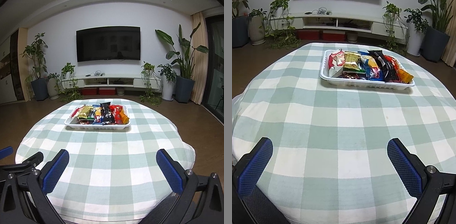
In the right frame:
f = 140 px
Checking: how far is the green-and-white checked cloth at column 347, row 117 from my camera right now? around 29.4 cm
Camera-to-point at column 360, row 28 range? around 175.0 cm
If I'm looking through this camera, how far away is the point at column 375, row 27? around 163.2 cm
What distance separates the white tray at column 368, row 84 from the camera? around 36.5 cm
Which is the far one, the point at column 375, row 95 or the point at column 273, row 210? the point at column 375, row 95
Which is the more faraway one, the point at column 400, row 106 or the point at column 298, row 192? the point at column 400, row 106
